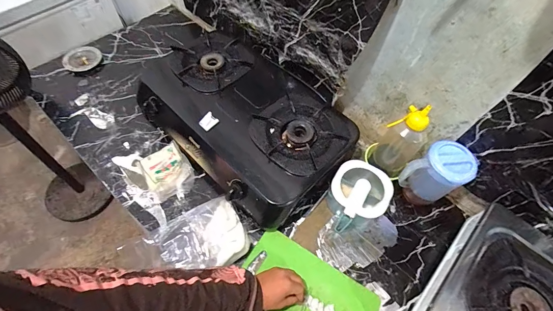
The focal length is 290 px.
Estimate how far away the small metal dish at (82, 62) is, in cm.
103.2
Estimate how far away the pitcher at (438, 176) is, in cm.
71.5
